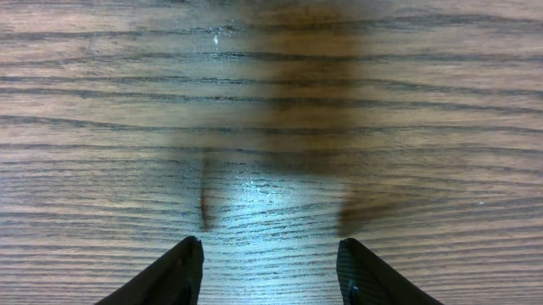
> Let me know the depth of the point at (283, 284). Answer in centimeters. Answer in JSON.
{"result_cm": 11.6}
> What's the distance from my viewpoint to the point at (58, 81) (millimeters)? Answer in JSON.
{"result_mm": 82}
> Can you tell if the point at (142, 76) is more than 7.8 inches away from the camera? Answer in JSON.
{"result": false}
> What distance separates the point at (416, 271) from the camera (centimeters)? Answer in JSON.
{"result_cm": 11.1}
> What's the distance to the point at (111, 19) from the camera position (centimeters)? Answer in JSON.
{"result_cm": 7.4}
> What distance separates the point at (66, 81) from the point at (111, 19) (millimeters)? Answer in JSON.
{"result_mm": 25}
